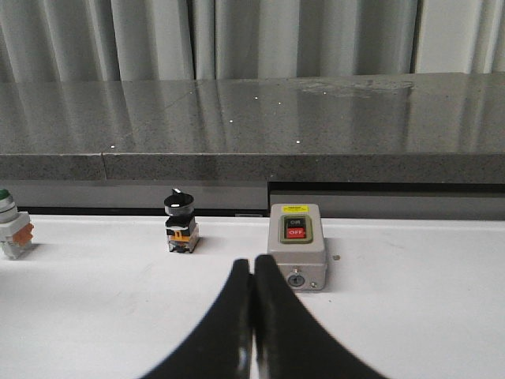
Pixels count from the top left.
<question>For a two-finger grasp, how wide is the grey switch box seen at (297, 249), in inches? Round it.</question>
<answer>roughly 2 inches</answer>
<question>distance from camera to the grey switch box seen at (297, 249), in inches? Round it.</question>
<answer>roughly 15 inches</answer>
